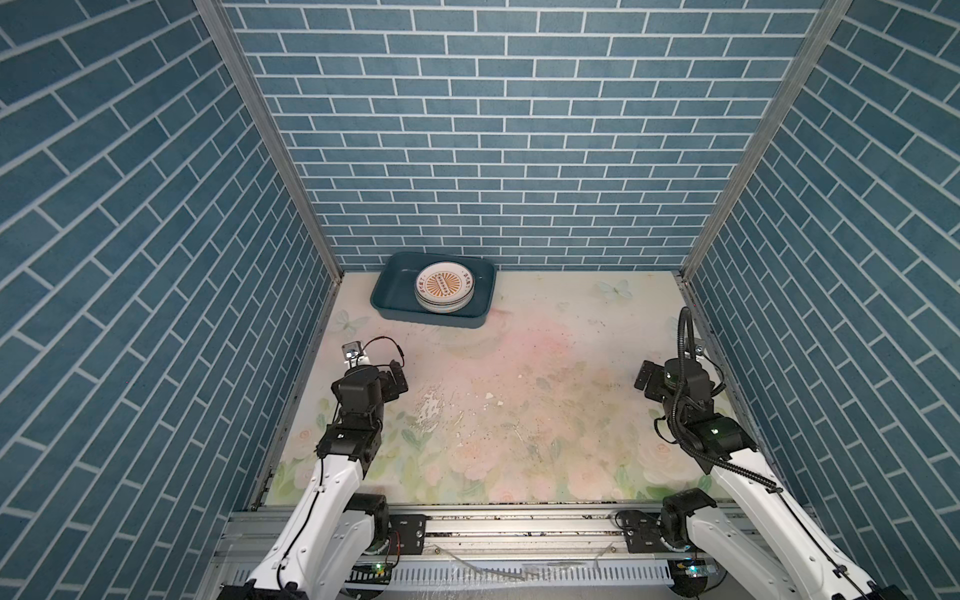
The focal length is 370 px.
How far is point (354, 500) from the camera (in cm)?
66.5
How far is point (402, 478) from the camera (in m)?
0.829
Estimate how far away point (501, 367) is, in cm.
101.9
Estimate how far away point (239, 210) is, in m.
0.812
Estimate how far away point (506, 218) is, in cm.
112.1
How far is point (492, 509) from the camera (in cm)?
82.0
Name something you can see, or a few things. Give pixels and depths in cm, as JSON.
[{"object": "orange sunburst plate", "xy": [442, 287], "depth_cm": 113.0}, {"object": "teal plastic bin", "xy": [395, 302], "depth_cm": 116.3}]
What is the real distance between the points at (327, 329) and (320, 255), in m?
0.261
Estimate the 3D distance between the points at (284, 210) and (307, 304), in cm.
28.1
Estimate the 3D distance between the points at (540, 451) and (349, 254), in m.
0.874
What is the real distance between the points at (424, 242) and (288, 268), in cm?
39.9
